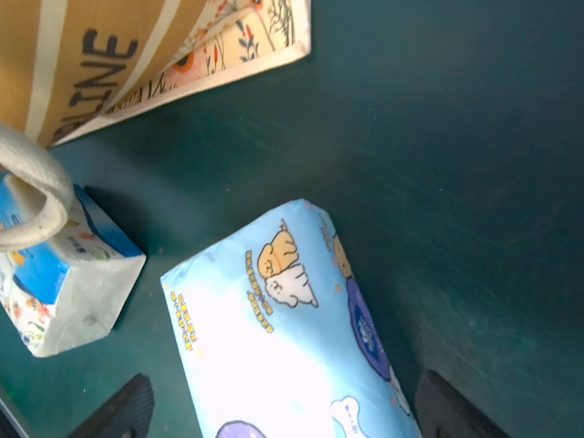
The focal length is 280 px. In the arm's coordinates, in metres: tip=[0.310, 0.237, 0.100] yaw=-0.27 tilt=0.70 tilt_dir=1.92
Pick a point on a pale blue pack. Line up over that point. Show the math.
Pale blue pack: at (289, 343)
Where the gripper would land: (307, 368)
Gap right in the picture ≈ -0.009 m
Gap up in the picture ≈ 0.009 m
Picture right, in the arm's axes = (cos(yaw), sin(yaw)) = (cos(-0.27), sin(-0.27)) = (0.964, -0.267)
Picture up, in the arm's axes = (-sin(yaw), cos(yaw)) = (0.267, 0.964)
Move = gap right × picture right + gap up × picture up = -0.009 × (0.964, -0.267) + 0.009 × (0.267, 0.964) = (-0.006, 0.011) m
Goal = tip + move = (0.310, 0.237) + (-0.006, 0.011) = (0.304, 0.248) m
Length of the move = √((-0.006)² + 0.011²) = 0.013 m
Lined up to begin with (within 0.02 m)? 0.013 < 0.02, so yes
